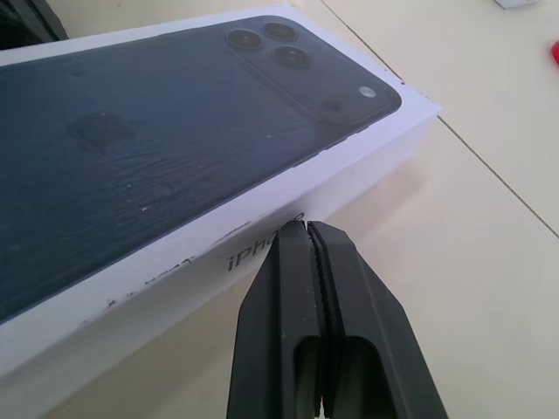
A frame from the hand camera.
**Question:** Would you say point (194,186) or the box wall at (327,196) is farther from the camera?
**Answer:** The box wall at (327,196) is further away.

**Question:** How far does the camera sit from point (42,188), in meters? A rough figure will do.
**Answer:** It's about 0.08 m away.

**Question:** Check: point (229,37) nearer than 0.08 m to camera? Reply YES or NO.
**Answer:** NO

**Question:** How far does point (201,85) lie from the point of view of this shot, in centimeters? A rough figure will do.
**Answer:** The depth is 11 cm.

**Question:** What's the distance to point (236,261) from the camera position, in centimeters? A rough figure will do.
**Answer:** It's roughly 10 cm from the lens.

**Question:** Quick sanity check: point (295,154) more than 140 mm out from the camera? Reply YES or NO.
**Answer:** NO

